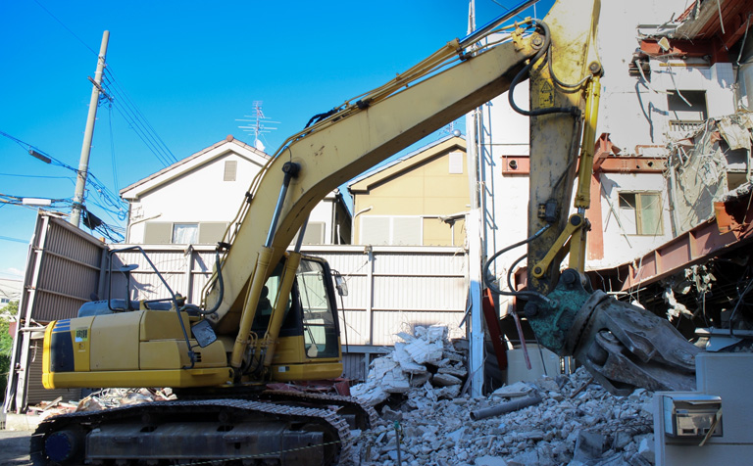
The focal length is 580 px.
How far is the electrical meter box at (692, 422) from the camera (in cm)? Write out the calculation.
Opposite edges: (663, 419), (722, 419)
Actual span: about 32.2 cm
Span in pixels = 722 - 663 = 59 px
Depth = focal length * actual span / span in pixels = 580 * 32.2 / 59 = 316.5 cm
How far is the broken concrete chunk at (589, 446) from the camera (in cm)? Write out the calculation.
Opposite edges: (590, 431), (583, 463)
Actual span: about 30.3 cm
Span in pixels = sqrt((590 - 583)^2 + (463 - 431)^2) = 33 px
Depth = focal length * actual span / span in pixels = 580 * 30.3 / 33 = 532.5 cm
